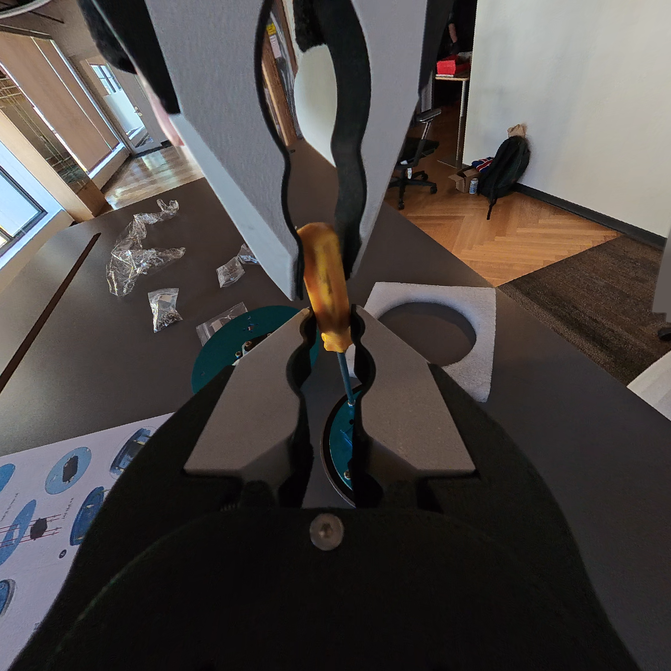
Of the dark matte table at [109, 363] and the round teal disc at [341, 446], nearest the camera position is the round teal disc.
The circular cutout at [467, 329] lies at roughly 25.7 centimeters from the camera.
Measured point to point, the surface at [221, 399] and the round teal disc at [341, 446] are 13.0 centimeters apart.
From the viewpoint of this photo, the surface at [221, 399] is 8.2 centimeters away.
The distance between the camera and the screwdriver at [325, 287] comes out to 11.2 centimeters.
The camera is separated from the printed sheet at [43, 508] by 23.4 centimeters.
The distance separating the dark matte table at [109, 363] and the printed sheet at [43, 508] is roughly 15.9 centimeters.
